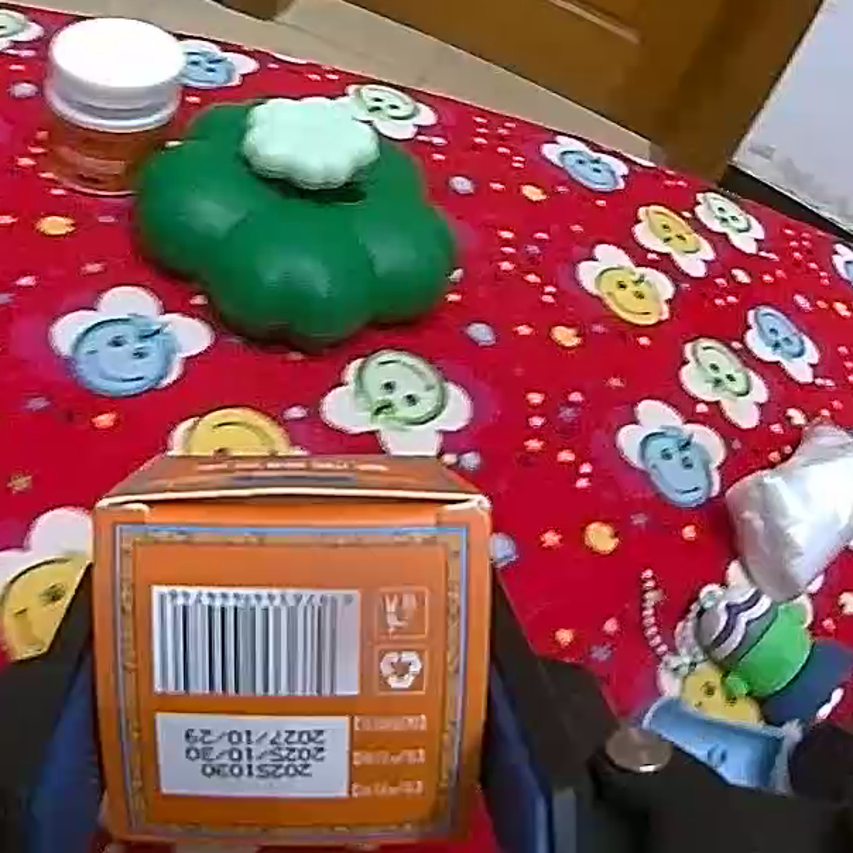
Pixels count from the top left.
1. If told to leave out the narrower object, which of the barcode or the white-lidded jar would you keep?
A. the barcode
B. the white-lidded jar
B
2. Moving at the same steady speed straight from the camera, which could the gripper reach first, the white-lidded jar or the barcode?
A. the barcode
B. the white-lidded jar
A
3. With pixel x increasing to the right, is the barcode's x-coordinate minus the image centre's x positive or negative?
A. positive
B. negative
B
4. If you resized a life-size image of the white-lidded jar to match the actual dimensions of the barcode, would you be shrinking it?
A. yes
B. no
A
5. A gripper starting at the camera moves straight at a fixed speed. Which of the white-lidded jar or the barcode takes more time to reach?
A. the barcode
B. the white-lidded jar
B
